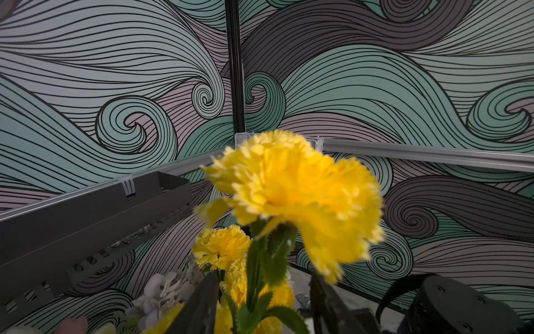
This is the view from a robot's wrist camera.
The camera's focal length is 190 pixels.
1. What's the distance from the claw tips to the yellow bloom seen at (221,245), in m?
0.141 metres
